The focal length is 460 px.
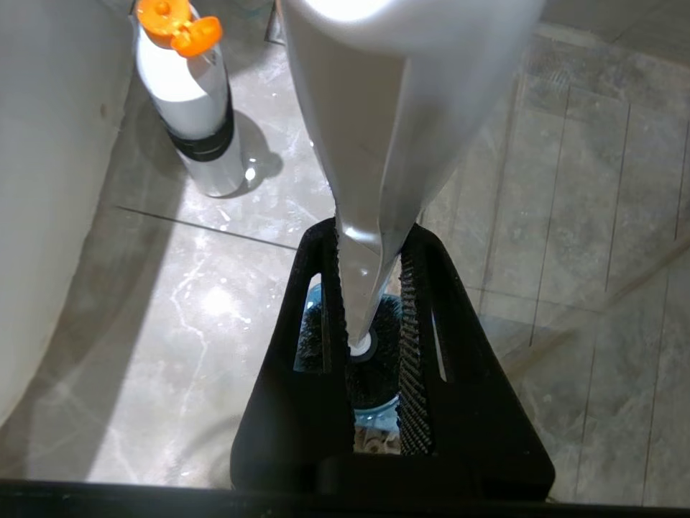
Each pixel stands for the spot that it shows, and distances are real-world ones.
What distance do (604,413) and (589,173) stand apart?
0.948 feet

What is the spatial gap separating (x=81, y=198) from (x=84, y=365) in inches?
6.92

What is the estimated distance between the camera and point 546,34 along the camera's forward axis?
61.7 centimetres

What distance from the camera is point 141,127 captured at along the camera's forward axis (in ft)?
1.713

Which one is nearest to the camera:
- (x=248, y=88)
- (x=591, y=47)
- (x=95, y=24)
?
(x=95, y=24)

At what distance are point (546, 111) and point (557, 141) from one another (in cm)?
4.1

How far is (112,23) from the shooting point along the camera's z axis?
478 mm

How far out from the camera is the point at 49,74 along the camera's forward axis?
14.88 inches

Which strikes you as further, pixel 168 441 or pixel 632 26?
pixel 632 26

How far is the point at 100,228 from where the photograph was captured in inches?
19.66

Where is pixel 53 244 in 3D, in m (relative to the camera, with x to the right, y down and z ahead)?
(-0.281, -0.014, 0.433)

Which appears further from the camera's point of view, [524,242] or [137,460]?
[524,242]

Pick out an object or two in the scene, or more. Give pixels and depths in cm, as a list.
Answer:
- spray bottle (192, 101): 31.3 cm

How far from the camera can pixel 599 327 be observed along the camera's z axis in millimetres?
564

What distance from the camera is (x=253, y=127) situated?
0.544 metres

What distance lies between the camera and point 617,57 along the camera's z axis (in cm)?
62.6

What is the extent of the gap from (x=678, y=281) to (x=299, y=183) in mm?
485

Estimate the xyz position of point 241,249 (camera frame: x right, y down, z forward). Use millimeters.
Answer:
(-117, -11, 522)
